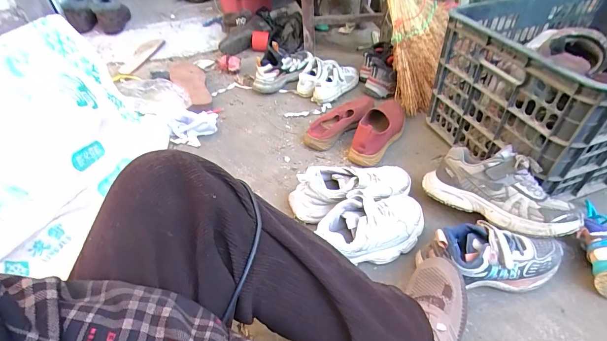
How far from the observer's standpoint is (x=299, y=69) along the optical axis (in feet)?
3.49

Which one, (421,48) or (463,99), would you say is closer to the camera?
(463,99)

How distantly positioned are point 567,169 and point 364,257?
370 mm

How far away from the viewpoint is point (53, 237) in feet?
1.57

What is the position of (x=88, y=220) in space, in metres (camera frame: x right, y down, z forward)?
(-0.350, 0.081, 0.540)

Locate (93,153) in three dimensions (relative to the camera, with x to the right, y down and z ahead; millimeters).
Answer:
(-395, -32, 623)

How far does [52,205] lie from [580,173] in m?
0.87

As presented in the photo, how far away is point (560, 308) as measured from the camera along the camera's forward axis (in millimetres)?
498

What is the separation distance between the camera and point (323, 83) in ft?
3.06

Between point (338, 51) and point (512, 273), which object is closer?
point (512, 273)

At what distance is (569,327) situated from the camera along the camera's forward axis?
48.1 centimetres

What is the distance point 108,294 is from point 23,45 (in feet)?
2.06

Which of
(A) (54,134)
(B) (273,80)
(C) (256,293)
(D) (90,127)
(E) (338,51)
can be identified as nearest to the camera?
(C) (256,293)

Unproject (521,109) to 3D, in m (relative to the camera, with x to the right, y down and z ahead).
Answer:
(0.382, -0.107, 0.579)

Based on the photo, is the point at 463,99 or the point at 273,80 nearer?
the point at 463,99

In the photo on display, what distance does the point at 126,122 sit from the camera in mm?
768

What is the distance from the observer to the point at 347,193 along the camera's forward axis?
57.9cm

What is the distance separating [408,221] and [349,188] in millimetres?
118

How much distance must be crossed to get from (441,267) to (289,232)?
0.818ft

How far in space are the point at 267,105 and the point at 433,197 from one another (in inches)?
21.67

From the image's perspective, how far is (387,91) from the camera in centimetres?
93.8

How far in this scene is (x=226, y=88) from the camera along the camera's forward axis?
1054 mm

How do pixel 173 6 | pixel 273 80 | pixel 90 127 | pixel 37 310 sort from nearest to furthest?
pixel 37 310 → pixel 90 127 → pixel 273 80 → pixel 173 6
